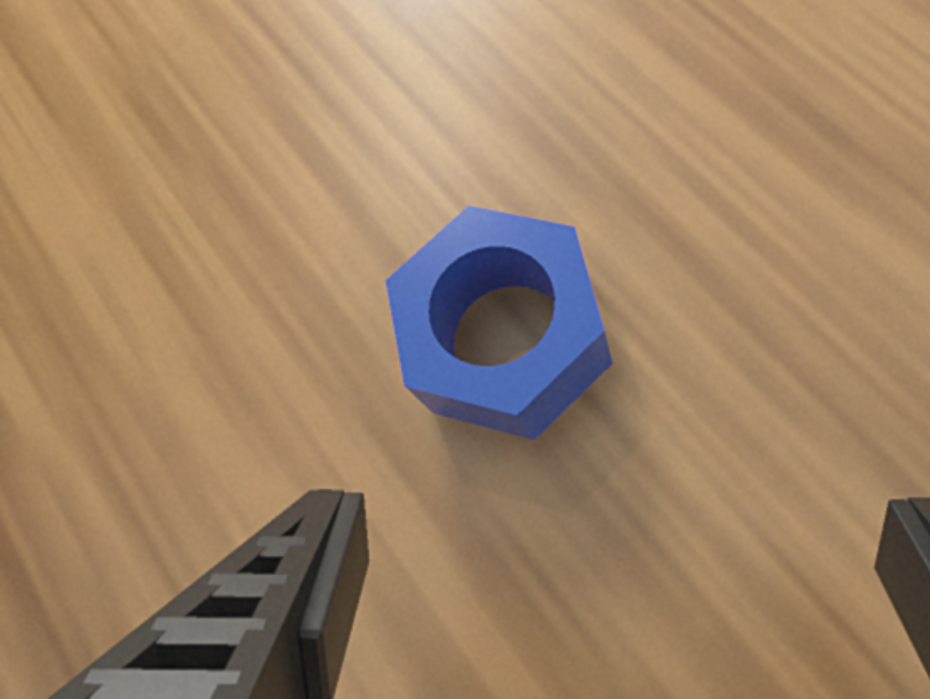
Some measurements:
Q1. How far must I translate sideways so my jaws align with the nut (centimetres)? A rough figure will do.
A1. 2 cm to the left, roughly.

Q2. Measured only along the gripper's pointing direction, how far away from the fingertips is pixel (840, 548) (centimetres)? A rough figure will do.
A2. About 3 cm.

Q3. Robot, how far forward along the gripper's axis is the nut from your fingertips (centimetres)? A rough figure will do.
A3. Looks like 6 cm.

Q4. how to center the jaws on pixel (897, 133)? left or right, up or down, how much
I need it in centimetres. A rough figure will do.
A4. 5 cm to the right and 3 cm up in the gripper frame.

